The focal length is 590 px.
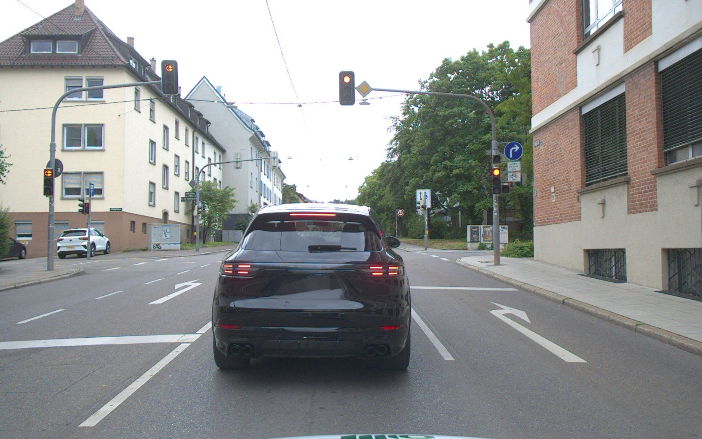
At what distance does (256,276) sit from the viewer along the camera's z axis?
17.5 ft

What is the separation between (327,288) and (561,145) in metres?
14.1

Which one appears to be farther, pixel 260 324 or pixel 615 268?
pixel 615 268

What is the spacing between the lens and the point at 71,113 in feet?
121

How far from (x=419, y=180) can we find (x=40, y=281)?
31.3m

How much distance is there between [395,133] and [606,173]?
40.2 meters

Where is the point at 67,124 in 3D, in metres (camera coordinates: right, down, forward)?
(-18.07, -5.45, 36.83)

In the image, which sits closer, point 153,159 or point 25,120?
point 25,120

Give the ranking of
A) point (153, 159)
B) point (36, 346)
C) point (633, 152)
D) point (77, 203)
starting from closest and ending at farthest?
1. point (36, 346)
2. point (633, 152)
3. point (77, 203)
4. point (153, 159)

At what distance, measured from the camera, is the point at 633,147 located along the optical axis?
1333cm

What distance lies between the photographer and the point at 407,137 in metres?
53.1

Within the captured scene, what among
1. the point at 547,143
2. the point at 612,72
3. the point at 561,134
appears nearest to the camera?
the point at 612,72

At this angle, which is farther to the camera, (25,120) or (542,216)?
(25,120)

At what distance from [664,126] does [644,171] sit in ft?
3.49

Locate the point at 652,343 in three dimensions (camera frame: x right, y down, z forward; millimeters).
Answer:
(3869, 1591, 7732)

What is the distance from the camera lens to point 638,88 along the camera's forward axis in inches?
515

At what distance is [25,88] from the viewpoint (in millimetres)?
37008

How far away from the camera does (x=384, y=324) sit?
5363mm

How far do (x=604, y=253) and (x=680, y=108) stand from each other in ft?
14.8

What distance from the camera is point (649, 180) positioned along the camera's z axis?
12.6m

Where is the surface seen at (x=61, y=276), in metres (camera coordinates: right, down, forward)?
(-8.76, 1.71, 17.54)

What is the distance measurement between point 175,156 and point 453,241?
76.8 ft

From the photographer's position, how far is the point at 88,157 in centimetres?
3689
